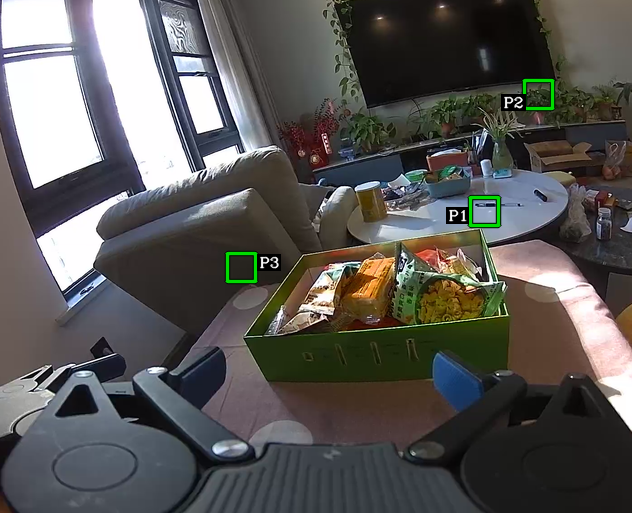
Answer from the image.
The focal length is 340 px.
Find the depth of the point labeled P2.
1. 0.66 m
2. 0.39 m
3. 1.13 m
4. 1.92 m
4
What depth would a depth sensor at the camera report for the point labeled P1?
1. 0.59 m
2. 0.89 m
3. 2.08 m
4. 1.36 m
2
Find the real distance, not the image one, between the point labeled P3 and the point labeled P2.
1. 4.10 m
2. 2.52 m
2
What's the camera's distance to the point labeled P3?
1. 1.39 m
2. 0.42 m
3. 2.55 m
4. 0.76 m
4
